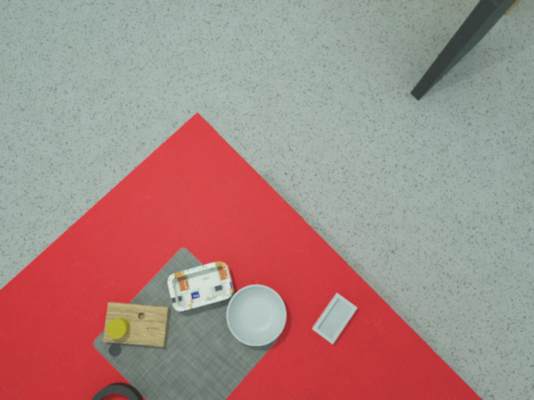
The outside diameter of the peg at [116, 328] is 3.8 cm.
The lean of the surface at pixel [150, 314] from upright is 90 degrees.
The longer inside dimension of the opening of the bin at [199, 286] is 10.4 cm.
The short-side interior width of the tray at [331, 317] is 3.6 cm.
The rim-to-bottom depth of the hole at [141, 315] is 1.2 cm.
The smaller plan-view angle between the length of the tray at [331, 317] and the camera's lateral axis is 54 degrees.
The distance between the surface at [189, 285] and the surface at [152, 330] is 11.3 cm.
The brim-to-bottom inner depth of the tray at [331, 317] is 0.8 cm.
